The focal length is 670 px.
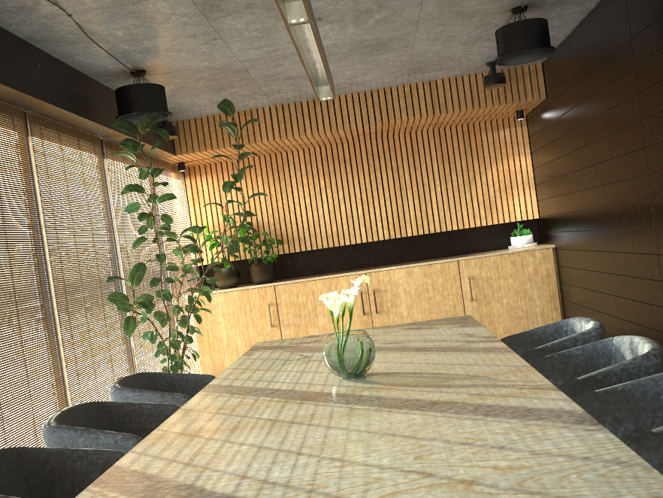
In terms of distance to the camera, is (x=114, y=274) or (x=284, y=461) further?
(x=114, y=274)

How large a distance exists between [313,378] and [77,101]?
138 inches

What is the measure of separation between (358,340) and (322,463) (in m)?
1.34

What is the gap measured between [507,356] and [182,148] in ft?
19.3

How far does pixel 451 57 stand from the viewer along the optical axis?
286 inches

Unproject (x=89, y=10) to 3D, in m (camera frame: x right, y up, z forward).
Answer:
(-1.66, 1.64, 4.61)

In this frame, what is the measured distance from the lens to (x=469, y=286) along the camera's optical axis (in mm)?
8663

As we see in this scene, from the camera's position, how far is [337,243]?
31.1 ft

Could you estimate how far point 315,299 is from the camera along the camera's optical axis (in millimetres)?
8901

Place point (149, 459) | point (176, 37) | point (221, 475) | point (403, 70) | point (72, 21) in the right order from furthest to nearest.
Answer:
point (403, 70) → point (176, 37) → point (72, 21) → point (149, 459) → point (221, 475)

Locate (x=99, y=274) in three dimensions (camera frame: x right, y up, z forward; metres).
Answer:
(-2.19, -0.25, 6.27)

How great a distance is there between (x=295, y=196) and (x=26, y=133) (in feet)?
15.2

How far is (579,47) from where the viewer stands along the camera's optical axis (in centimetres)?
674

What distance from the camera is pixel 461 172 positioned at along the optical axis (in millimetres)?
9338

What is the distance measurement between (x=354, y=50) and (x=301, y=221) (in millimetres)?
3482

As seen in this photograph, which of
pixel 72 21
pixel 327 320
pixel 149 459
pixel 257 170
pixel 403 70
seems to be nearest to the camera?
pixel 149 459

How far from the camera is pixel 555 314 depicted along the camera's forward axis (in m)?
8.68

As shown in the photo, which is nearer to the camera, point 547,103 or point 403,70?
point 403,70

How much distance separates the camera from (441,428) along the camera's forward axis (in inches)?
97.7

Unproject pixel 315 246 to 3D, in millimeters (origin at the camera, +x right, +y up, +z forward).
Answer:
(-231, 36, 9497)

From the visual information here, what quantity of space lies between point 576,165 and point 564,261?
1455 mm

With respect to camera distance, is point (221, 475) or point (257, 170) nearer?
point (221, 475)

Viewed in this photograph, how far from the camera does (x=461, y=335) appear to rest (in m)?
4.58
